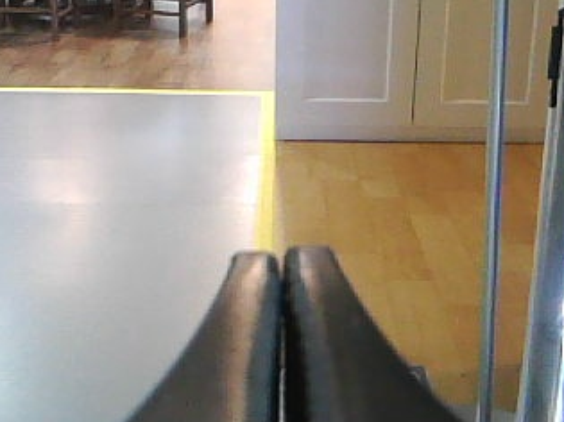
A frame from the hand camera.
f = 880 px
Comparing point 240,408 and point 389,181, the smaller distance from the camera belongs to point 240,408.
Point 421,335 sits 6.1 feet from the camera.
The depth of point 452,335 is 6.1 feet.
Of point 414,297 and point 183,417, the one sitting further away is point 414,297.
